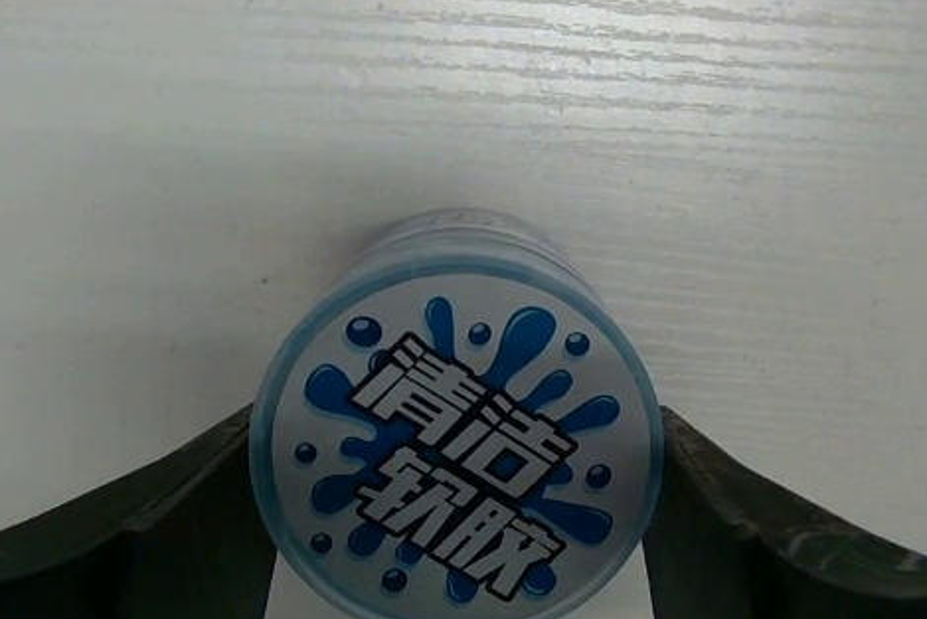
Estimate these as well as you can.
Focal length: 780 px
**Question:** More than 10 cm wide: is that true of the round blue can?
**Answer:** no

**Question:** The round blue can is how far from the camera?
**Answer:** 11.8 cm

